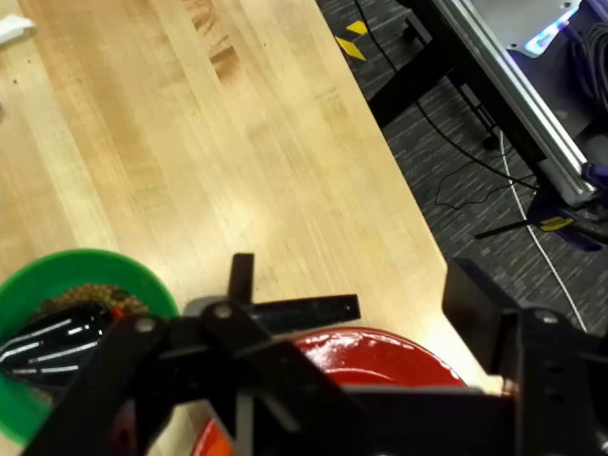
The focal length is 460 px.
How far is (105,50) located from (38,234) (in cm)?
16.2

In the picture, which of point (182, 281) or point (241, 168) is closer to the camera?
point (182, 281)

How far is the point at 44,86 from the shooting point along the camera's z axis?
0.35 metres

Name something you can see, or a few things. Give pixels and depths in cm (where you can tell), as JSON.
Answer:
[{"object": "dark flat bar", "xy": [306, 311]}, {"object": "red plate", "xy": [358, 351], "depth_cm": 36.5}]

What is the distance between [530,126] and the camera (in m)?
0.65

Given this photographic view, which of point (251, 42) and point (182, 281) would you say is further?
point (251, 42)

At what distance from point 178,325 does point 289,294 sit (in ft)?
0.86

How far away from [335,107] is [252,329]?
1.173 ft

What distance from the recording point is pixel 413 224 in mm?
436

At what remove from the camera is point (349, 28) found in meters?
1.72

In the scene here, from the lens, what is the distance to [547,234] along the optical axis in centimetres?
179.9

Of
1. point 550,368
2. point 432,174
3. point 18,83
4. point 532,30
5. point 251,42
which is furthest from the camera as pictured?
point 432,174

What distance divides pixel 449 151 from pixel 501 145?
22.9 cm

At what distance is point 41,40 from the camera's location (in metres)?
0.36

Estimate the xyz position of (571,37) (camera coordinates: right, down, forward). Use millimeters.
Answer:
(387, -277, 708)

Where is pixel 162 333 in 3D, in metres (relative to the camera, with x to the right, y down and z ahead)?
(-0.033, 0.025, 0.107)

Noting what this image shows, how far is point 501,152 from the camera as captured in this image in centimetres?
181.8

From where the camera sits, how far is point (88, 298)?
312mm
